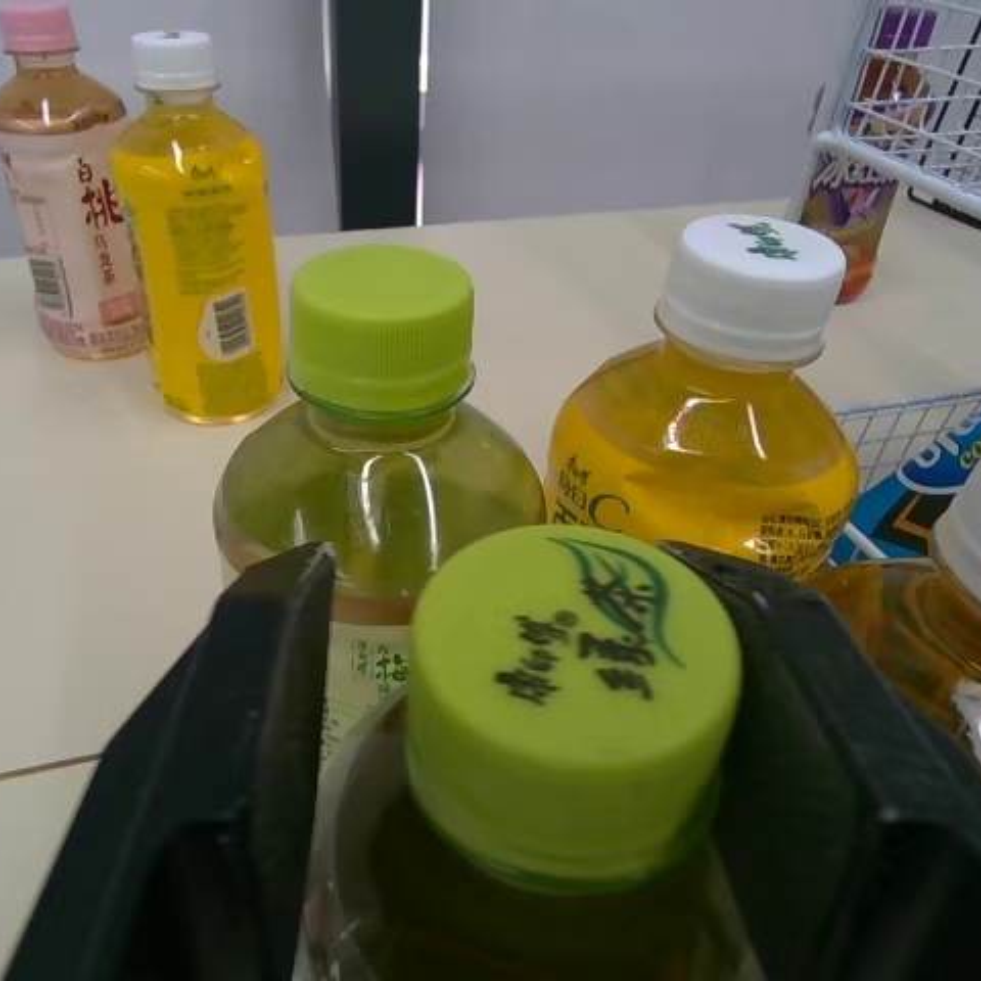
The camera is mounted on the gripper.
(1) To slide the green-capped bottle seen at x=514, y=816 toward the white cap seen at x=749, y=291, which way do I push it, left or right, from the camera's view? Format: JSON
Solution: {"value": "right"}
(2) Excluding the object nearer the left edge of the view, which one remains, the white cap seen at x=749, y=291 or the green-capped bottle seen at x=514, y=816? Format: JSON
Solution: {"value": "the white cap"}
